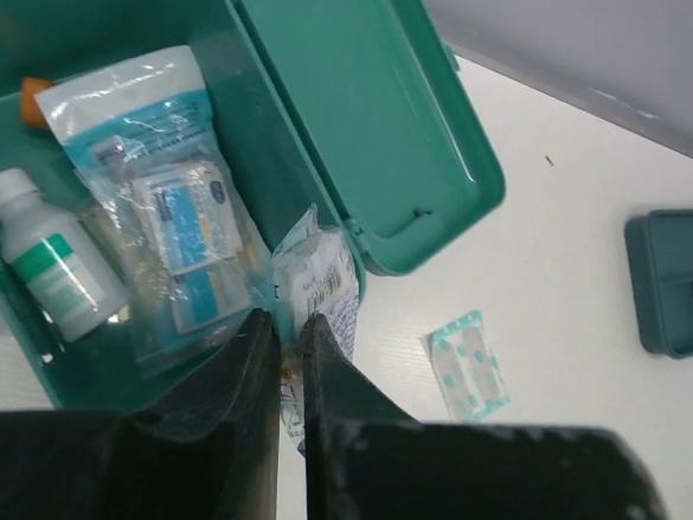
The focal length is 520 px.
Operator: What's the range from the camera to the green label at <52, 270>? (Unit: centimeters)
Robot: 27 centimetres
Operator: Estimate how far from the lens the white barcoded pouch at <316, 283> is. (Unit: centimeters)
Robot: 14 centimetres
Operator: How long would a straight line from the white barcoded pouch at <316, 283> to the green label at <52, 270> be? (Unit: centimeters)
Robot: 20 centimetres
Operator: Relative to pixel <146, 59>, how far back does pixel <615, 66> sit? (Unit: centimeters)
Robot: 23 centimetres
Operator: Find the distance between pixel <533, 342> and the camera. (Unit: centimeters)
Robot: 49 centimetres
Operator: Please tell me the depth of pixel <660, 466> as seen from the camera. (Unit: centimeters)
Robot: 56 centimetres
